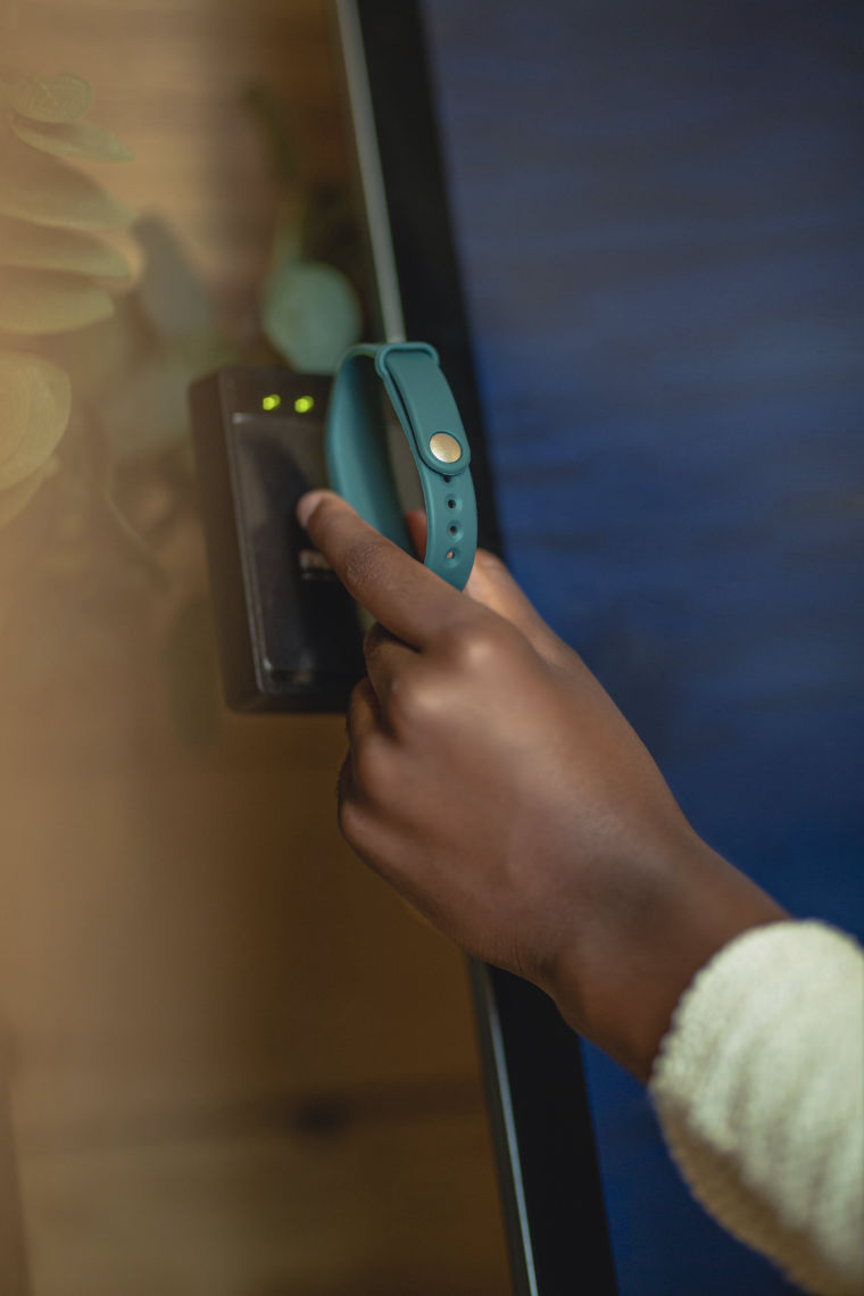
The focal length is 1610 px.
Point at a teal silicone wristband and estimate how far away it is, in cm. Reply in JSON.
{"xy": [424, 441], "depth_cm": 42.2}
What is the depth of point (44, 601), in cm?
47.0
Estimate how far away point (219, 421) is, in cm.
48.0
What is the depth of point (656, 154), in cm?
52.6
